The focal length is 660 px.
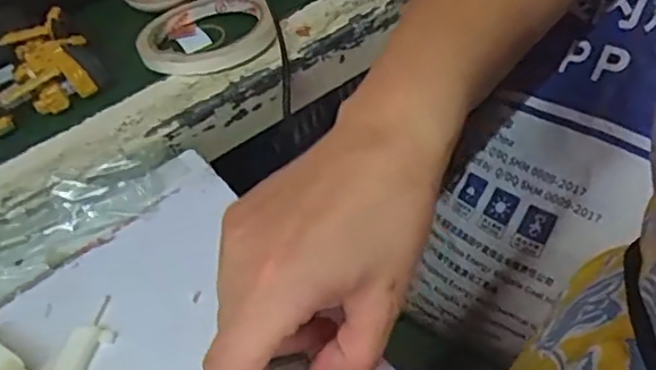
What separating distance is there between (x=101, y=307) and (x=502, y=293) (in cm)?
62.8

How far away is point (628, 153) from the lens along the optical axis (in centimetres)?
80.4

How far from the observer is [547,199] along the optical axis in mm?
841

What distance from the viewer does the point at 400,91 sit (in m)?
0.287

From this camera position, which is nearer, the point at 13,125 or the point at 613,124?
the point at 13,125

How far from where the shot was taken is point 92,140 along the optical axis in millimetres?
420

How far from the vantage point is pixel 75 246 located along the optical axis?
0.382m

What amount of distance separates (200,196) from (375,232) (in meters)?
0.169

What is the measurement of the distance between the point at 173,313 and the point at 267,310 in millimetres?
126

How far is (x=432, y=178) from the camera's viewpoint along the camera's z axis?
10.59 inches

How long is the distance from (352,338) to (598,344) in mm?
176

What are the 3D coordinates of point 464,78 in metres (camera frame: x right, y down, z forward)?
(0.060, -0.047, 0.289)

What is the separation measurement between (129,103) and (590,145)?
1.997 ft

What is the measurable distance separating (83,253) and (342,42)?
0.226 meters

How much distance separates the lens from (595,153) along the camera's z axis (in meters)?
0.826

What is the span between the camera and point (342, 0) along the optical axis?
1.610 ft

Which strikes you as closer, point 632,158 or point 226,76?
point 226,76

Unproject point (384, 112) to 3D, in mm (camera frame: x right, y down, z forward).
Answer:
(24, -31, 281)

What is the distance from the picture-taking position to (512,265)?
86.3 cm

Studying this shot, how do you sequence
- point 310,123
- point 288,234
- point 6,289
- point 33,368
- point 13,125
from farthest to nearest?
point 310,123 → point 13,125 → point 6,289 → point 33,368 → point 288,234

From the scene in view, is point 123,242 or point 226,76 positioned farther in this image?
point 226,76

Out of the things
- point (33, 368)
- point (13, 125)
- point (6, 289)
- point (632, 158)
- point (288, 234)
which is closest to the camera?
point (288, 234)

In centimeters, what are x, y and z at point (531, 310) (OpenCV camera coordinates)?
(26.5, 16.3, 85.4)
